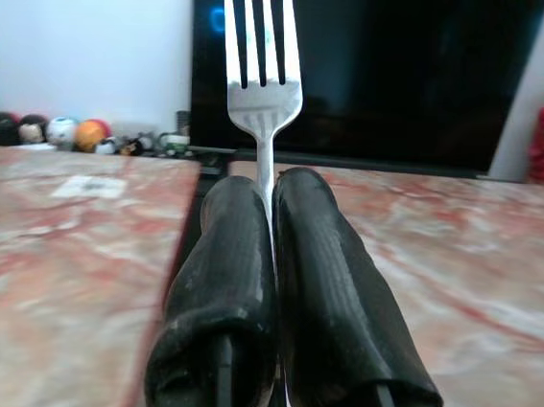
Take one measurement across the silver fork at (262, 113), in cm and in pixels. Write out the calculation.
Actual size ≈ 2.1 cm
Endpoints: (230, 114), (299, 112)
Size in the image = √((299 - 230)² + (114 - 112)²) = 69 px
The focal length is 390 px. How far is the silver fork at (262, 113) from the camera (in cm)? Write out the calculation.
Distance from the camera = focal length · actual size / size in the image = 390 · 2.1 / 69 = 11.9 cm
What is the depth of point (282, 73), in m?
0.118
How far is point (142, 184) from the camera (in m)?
0.675
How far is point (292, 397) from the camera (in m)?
0.078
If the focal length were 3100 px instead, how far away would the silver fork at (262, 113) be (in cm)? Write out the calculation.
Distance from the camera = focal length · actual size / size in the image = 3100 · 2.1 / 69 = 94.3 cm
